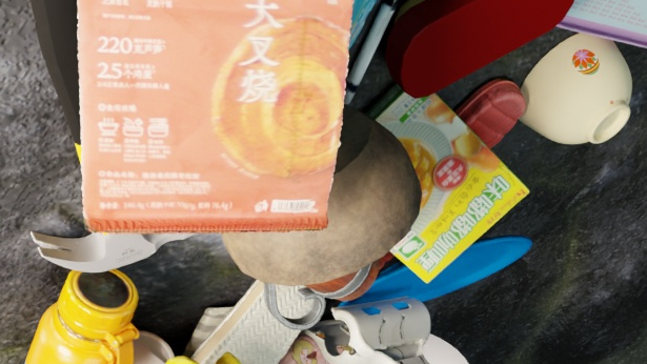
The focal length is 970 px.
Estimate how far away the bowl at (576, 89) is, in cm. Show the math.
Endpoints: (520, 87), (632, 87)
Actual span ≈ 11.0 cm
Span in the image = 632 − 520 = 112 px
Distance from the camera = focal length × actual span ÷ span in the image = 970 × 11.0 ÷ 112 = 95.3 cm
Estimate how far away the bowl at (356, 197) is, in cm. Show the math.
Endpoints: (395, 136), (257, 280)
Actual span ≈ 15.5 cm
Span in the image = √((395 − 257)² + (280 − 136)²) = 199 px
Distance from the camera = focal length × actual span ÷ span in the image = 970 × 15.5 ÷ 199 = 75.6 cm
